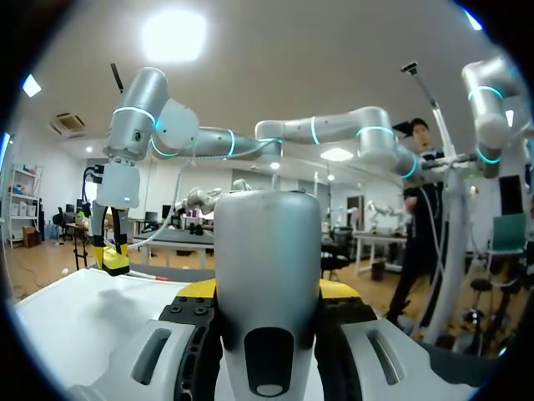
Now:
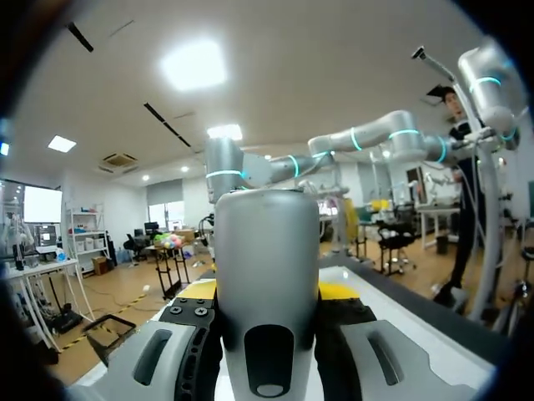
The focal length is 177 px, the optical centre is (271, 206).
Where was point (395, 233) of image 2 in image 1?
[329, 254]
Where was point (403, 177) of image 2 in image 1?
[343, 202]
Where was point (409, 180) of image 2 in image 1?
[348, 207]
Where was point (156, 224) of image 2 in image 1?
[87, 203]
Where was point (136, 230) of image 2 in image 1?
[68, 206]
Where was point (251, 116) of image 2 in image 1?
[206, 107]
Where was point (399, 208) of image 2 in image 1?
[335, 231]
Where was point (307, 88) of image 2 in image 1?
[271, 92]
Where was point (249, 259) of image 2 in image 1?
moved
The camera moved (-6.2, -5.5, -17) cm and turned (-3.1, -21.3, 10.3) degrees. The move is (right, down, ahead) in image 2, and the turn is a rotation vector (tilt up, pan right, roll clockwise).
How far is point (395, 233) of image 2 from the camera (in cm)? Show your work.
Match in image 1: (329, 254)
Lens distortion: too large to triangulate
Depth ~ 204.1 cm
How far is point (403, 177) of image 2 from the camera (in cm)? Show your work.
Match in image 1: (343, 202)
Lens distortion: too large to triangulate
Depth ~ 408.6 cm
